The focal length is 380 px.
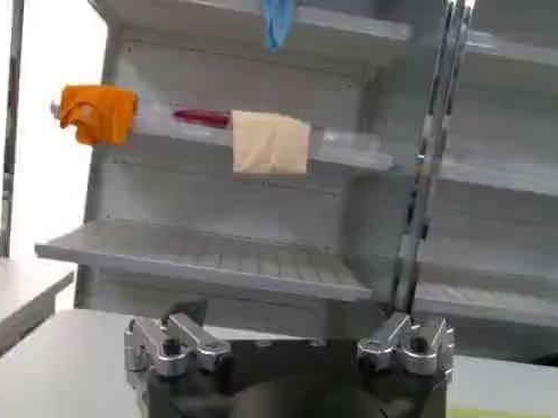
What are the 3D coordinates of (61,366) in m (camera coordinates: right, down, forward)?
(-0.226, 0.164, 0.375)

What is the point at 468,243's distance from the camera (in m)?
1.43

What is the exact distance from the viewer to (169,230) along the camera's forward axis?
1309 millimetres

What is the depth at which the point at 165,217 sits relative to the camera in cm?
131.9

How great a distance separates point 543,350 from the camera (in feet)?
4.69

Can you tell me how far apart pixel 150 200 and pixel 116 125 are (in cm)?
45.1

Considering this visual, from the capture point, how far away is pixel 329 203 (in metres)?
1.36

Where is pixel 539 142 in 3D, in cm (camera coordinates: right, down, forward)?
(99.0, -25.3, 147.0)

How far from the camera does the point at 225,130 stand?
0.96 metres

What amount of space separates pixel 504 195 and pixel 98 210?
4.824ft

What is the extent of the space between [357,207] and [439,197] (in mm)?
360

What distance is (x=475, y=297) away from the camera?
1.11 m

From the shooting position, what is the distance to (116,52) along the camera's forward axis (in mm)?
1275

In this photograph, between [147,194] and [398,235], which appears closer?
[398,235]

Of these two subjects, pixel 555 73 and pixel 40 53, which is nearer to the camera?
pixel 555 73

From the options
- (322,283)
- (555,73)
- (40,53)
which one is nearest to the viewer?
(322,283)

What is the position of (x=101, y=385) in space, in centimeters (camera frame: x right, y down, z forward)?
(-17.5, 17.4, 35.8)

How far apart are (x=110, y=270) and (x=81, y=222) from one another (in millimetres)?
223

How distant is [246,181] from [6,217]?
2.392ft

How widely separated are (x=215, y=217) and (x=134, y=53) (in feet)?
2.09

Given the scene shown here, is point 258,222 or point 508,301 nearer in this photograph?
point 508,301

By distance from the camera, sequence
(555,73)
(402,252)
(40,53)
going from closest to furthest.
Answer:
(402,252), (555,73), (40,53)

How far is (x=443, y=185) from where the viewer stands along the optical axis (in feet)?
4.57
